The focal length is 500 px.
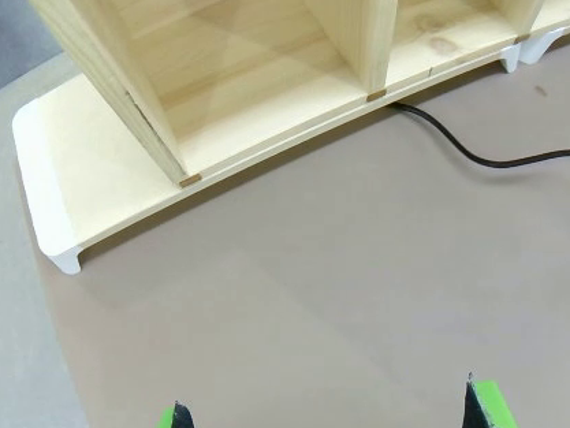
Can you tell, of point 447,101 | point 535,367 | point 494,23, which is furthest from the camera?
point 447,101

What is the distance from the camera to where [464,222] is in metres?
0.476

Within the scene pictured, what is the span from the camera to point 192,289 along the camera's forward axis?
1.577 feet

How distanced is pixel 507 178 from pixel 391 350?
0.218m

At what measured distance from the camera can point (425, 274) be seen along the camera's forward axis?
46.3cm

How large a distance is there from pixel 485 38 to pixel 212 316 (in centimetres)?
39.5

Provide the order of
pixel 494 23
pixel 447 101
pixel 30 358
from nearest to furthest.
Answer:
1. pixel 494 23
2. pixel 447 101
3. pixel 30 358

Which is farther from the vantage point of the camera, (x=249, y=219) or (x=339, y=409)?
(x=249, y=219)

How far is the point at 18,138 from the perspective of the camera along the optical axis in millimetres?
502

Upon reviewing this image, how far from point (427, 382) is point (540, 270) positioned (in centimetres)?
16.3

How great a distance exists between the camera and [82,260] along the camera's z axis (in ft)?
1.645

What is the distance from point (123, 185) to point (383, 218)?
257 mm

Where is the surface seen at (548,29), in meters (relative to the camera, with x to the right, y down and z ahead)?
(0.289, -0.211, 0.470)

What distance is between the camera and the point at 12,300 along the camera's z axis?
1.356 metres

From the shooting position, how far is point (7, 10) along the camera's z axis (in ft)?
5.384

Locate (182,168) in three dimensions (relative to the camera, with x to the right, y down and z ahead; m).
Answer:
(-0.088, -0.040, 0.422)

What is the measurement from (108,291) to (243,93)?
0.796 ft

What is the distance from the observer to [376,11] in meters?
0.346

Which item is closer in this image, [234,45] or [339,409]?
[339,409]

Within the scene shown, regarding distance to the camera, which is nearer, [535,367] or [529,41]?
[535,367]

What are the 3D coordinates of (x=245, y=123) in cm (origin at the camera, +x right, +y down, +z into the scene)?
(-3.6, -8.3, 45.1)

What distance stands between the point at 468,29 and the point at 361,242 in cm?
24.9

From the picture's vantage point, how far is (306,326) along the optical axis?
0.459 m
